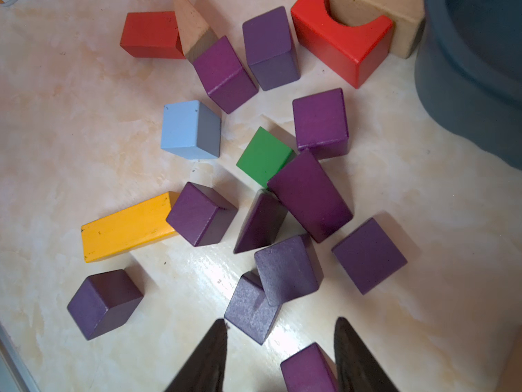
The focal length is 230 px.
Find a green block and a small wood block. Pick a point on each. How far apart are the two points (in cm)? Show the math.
Green block: pixel (268, 154), depth ≈ 15.5 cm
Small wood block: pixel (272, 62), depth ≈ 14.9 cm
Gap in the image plane ≈ 5.4 cm
Depth gap = 15.5 − 14.9 = 0.6 cm
Straight-line distance = √(gap in the image plane² + depth gap²) = √(5.4² + 0.6²) = 5.4 cm
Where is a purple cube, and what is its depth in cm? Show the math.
Position in the image: (107, 298)
Opposite edges: (88, 276), (120, 326)
Size in the image = √((120 − 88)² + (326 − 276)²) = 59 px
Real size ≈ 4.4 cm
Depth = focal length × real size / size in the image = 230 × 4.4 / 59 = 17.2 cm
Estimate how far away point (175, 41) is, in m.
0.185
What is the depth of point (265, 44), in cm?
14.6
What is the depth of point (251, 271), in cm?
16.6
